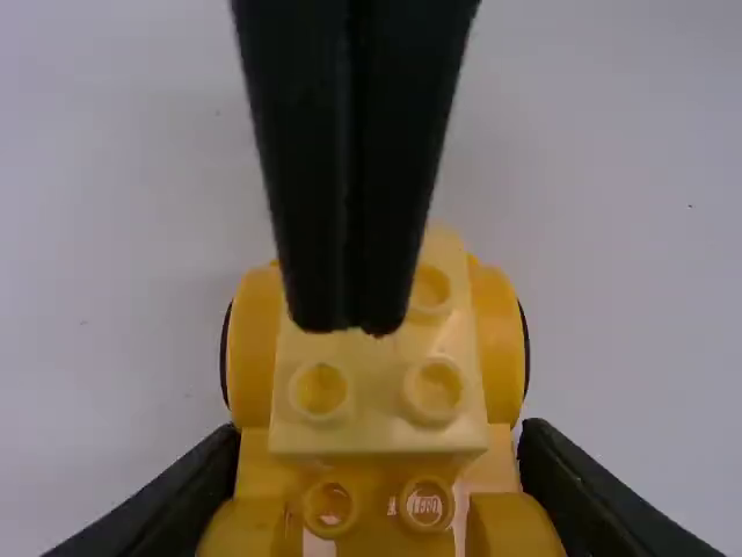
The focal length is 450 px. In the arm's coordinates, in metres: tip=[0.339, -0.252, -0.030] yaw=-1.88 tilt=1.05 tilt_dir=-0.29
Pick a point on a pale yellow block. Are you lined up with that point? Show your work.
Pale yellow block: at (377, 406)
Going straight down, the gripper lands at: (383, 447)
Offset right in the image ≈ 0.001 m
Offset up in the image ≈ -0.002 m
Image right, in the arm's axes = (cos(yaw), sin(yaw)) = (cos(-1.88), sin(-1.88)) = (-0.304, -0.953)
Image up, in the arm's axes = (-sin(yaw), cos(yaw)) = (0.953, -0.304)
Move = offset right × image right + offset up × image up = 0.001 × (-0.304, -0.953) + (-0.002) × (0.953, -0.304) = (-0.002, 0.000) m
Goal = tip + move = (0.339, -0.252) + (-0.002, 0.000) = (0.337, -0.252) m
Length of the move = √((-0.002)² + 0.000²) = 0.002 m
Lined up (within 0.02 m)? 0.002 < 0.02, so yes
